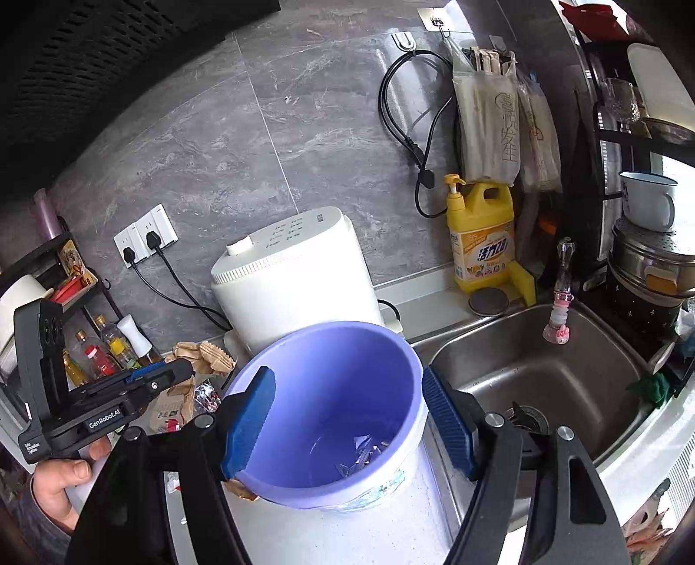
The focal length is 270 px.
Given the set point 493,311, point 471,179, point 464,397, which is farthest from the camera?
point 493,311

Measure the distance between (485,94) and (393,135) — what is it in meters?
0.195

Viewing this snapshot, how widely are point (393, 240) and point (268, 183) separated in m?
0.269

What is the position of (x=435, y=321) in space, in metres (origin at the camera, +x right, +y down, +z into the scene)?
(0.169, 0.045, 0.490)

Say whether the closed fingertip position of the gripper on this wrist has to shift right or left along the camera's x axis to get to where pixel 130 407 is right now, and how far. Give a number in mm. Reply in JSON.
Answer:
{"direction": "left", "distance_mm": 118}

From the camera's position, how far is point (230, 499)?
281 millimetres

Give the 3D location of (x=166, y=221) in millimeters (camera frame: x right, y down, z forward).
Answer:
(-372, -158, 440)

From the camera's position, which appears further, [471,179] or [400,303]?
[400,303]

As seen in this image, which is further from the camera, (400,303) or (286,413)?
(400,303)

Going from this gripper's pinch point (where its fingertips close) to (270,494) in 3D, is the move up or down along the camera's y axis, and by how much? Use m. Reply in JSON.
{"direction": "down", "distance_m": 0.101}

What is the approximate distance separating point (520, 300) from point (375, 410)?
1.173ft

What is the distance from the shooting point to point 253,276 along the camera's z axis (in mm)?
278

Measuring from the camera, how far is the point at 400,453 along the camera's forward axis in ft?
0.499

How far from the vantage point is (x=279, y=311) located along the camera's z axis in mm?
300

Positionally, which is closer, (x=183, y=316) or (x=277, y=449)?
(x=277, y=449)

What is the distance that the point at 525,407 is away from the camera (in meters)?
0.422

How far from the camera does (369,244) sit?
523 millimetres

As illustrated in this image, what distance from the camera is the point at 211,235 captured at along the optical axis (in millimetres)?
479

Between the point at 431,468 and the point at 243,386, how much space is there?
0.239 meters

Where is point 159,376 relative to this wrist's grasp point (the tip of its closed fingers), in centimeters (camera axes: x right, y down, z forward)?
(-11.7, 1.2, 0.0)

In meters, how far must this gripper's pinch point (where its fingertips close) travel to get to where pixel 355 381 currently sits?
0.197

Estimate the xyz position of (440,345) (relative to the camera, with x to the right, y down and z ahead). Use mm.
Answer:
(162, 83, 443)

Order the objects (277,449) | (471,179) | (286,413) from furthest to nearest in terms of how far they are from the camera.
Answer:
(471,179)
(286,413)
(277,449)

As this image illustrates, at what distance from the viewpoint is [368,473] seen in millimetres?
143

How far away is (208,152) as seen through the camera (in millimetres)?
398

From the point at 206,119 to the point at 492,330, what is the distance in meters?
0.671

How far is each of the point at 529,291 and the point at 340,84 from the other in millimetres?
516
